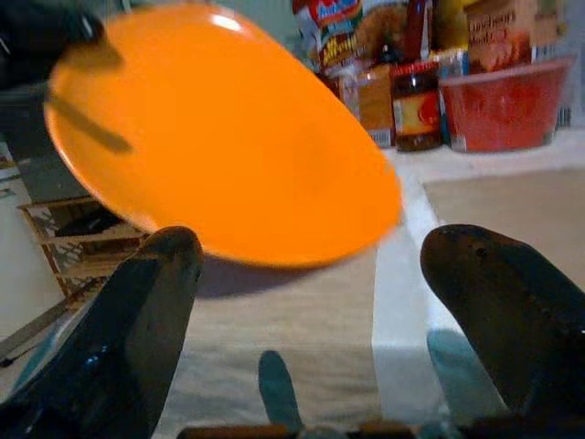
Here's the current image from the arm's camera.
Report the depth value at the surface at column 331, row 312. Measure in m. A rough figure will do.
Roughly 0.18 m
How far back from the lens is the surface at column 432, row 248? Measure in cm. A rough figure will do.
Roughly 10 cm
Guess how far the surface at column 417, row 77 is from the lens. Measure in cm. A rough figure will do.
Roughly 46 cm
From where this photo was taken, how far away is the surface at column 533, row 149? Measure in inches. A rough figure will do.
Roughly 16 in
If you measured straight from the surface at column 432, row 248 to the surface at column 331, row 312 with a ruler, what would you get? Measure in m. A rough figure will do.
Roughly 0.09 m
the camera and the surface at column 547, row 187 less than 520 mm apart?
Yes
